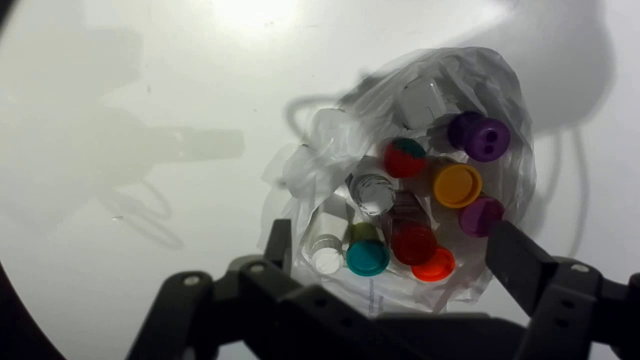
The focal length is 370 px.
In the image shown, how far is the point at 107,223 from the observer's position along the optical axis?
1.553 ft

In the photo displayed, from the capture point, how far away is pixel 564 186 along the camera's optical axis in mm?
451

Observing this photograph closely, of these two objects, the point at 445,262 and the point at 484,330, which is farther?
the point at 445,262

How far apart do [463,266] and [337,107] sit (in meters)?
0.25

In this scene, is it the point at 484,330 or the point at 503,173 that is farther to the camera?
the point at 503,173

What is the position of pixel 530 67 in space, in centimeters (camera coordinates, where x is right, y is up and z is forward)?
(22.6, 12.4, 39.8)

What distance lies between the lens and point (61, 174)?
448 millimetres

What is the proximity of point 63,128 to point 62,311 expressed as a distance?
27.9 centimetres

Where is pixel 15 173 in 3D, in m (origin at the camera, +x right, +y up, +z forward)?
(-0.374, 0.011, 0.449)

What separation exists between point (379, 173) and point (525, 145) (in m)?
0.16

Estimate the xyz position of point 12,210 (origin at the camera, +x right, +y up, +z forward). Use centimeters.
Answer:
(-39.4, -3.6, 46.8)

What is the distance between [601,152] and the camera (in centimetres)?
43.4

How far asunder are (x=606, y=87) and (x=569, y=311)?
429mm

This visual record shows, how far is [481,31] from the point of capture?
385mm

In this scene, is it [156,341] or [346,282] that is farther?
[346,282]

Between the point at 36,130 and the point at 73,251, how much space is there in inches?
6.51

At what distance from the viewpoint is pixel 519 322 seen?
53.6cm

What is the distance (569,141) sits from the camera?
1.407 ft

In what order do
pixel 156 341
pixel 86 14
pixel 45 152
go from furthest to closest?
pixel 45 152 → pixel 86 14 → pixel 156 341

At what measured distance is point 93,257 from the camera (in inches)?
19.40

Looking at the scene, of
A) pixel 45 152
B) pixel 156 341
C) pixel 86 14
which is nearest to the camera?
pixel 156 341

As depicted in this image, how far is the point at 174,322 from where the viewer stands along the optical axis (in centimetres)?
9.1

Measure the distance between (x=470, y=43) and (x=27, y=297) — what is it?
66.7 cm
